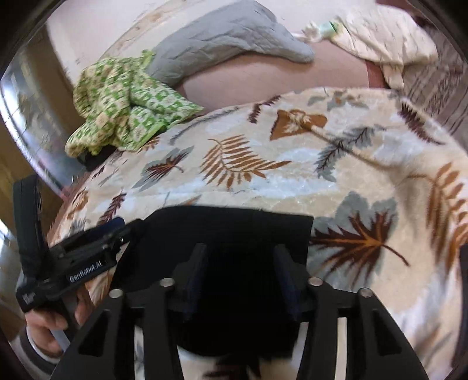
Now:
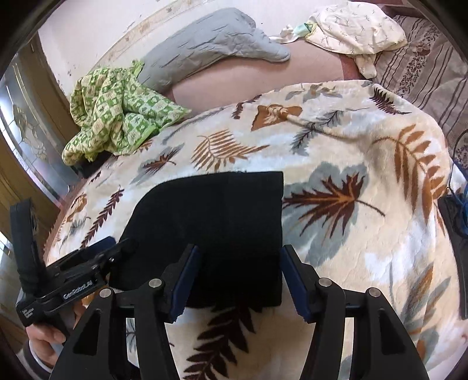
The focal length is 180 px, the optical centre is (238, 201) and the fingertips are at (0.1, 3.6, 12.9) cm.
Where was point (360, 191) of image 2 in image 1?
[387, 234]
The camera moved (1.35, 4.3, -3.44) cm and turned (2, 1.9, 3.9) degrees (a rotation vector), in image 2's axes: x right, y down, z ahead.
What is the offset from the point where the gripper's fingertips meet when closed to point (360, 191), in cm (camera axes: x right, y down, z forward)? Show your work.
Same point in image 1: (387, 234)
Lens distortion: too large to triangulate
Depth by eye ≈ 18.4 cm
Right of the camera ≈ 14.8 cm
Down from the camera ≈ -1.2 cm
Offset = (right, down, depth) - fingertips = (14.8, -1.2, 18.4) - (0.1, 3.6, 12.9) = (14.7, -4.8, 5.5) cm
Between the fingers? no
